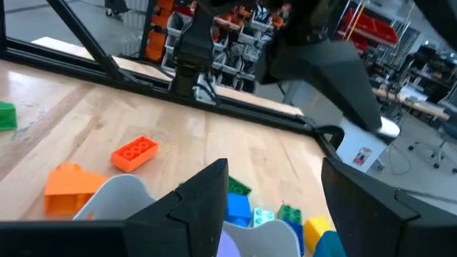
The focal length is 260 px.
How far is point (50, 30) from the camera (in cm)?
260.8
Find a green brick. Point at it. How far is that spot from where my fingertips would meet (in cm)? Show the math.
Where the fingertips would meet: pixel (274, 167), depth ≈ 10.9 cm
Green brick: pixel (289, 213), depth ≈ 37.1 cm
Ahead = object depth − fingertip depth = 37.1 − 10.9 = 26.2 cm
Right of the fingertips ≈ 4.8 cm
Down from the fingertips ≈ 11.2 cm
Straight-line distance = √(ahead² + right² + down²) = √(26.2² + 4.8² + 11.2²) = 28.9 cm
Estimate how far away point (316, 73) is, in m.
0.162
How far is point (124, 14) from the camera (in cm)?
235.3
